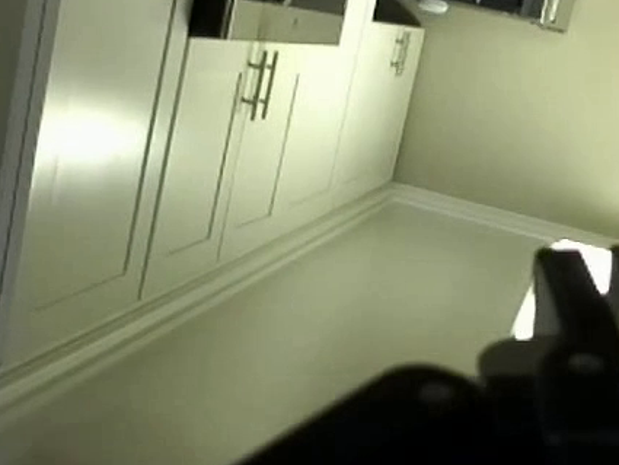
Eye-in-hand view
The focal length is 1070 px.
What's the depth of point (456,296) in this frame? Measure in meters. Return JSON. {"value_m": 2.98}
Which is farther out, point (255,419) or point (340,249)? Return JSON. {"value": "point (340,249)"}
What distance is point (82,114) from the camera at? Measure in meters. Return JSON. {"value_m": 1.71}
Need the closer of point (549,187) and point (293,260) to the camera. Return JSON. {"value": "point (293,260)"}
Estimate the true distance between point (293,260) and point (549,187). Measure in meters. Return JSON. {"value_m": 1.50}
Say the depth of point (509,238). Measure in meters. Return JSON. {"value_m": 3.91}
